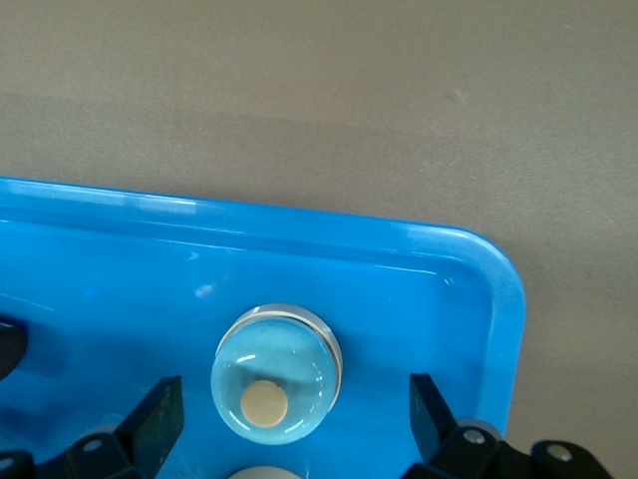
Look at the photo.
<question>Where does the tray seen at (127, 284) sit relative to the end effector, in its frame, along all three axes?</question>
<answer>Left: 9.1 cm; up: 3.2 cm; forward: 4.3 cm.</answer>
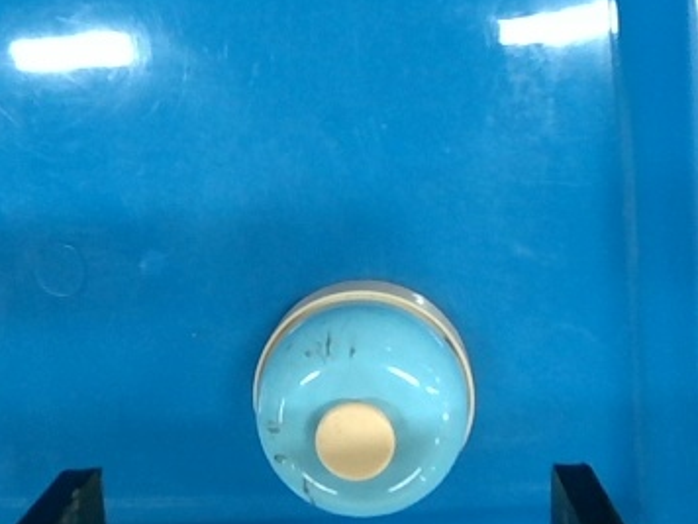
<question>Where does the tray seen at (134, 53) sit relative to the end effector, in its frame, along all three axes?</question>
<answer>Left: 6.0 cm; up: 9.6 cm; forward: 7.1 cm.</answer>
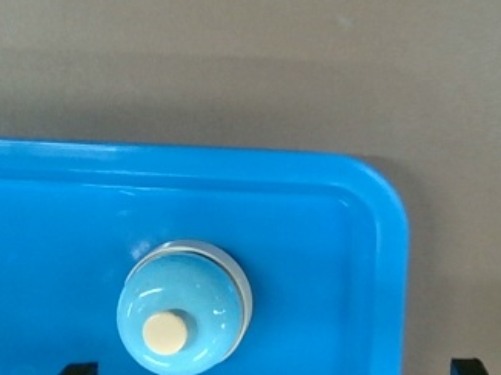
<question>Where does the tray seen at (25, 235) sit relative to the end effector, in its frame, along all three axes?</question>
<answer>Left: 13.6 cm; up: 0.2 cm; forward: 14.3 cm.</answer>
